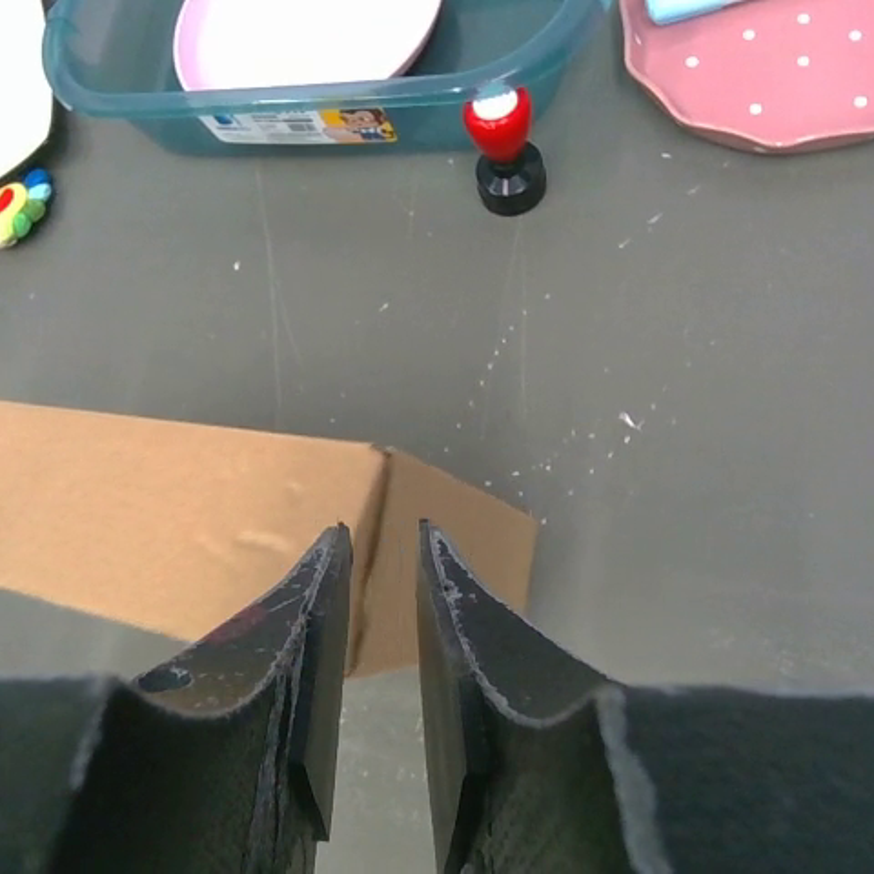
If you ran np.fliplr on the photo, which side would the pink dotted plate seen at column 758, row 73 appear on, left or right?
left
Turning the image 90 degrees clockwise, in which half would the pink dotted plate seen at column 758, row 73 land, top or bottom?
bottom
